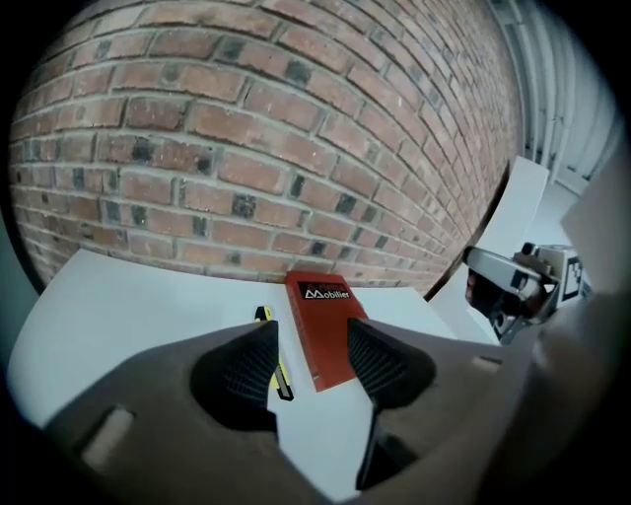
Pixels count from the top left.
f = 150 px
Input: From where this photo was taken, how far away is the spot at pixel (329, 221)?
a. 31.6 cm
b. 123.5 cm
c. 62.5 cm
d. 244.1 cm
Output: a. 31.6 cm
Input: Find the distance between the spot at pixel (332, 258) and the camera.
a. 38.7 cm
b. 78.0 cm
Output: a. 38.7 cm
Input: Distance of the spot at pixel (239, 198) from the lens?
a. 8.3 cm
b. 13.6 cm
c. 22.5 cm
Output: c. 22.5 cm
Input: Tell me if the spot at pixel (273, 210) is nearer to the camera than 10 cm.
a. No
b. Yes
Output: a. No
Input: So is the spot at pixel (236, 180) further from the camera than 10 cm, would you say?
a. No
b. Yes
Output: b. Yes
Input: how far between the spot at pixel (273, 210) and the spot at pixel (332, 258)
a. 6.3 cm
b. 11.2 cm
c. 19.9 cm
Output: c. 19.9 cm
